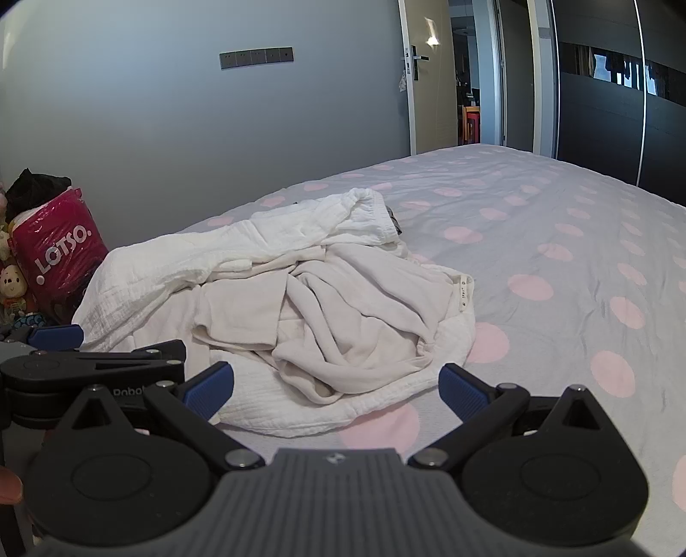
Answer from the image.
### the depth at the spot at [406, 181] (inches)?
About 33.3 in.

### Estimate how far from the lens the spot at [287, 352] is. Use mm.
Somewhere near 279 mm.

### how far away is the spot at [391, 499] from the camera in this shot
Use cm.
Roughly 4.5 cm.

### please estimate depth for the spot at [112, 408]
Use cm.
Maybe 6.5 cm.

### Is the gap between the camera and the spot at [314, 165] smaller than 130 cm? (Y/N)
N

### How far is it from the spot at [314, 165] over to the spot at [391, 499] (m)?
Roughly 1.840 m in a straight line.

